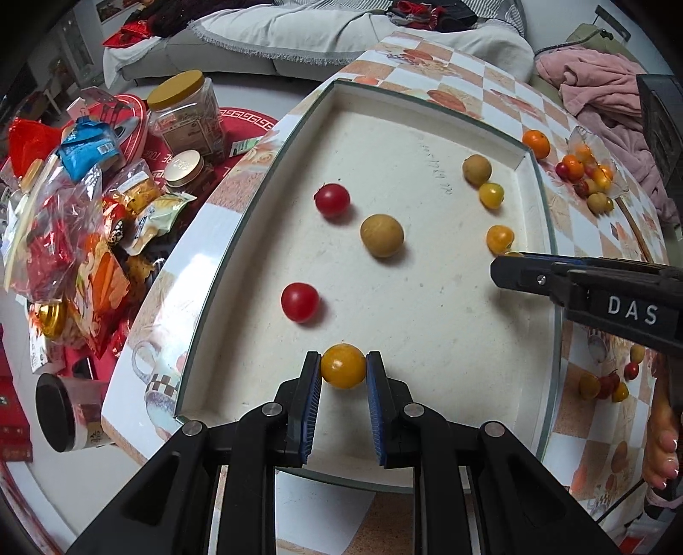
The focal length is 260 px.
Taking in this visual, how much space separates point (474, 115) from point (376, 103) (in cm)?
14.6

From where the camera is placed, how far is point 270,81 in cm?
105.9

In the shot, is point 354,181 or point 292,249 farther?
point 354,181

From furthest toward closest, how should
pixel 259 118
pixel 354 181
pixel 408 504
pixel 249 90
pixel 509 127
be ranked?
pixel 249 90 → pixel 259 118 → pixel 509 127 → pixel 354 181 → pixel 408 504

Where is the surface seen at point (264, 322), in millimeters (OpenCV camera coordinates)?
(-48, 19, 151)

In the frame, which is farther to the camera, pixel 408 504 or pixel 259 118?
pixel 259 118

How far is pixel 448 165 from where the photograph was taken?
0.667ft

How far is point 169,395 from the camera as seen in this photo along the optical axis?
0.428 feet

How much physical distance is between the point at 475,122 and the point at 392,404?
25.3 cm

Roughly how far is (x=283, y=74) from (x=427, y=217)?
1.209 meters

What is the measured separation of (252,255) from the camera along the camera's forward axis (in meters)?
0.158

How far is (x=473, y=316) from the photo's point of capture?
16.1 cm

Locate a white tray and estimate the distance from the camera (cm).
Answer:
(427, 128), 21.5 cm

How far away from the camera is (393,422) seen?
0.071 m

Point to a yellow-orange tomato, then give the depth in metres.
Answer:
(342, 372), 0.110 metres

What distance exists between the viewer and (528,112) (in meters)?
0.279

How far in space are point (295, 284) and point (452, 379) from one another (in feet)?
0.363

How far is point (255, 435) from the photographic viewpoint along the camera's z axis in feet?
0.201

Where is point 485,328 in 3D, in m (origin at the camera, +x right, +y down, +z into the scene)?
(0.095, 0.025, 0.159)
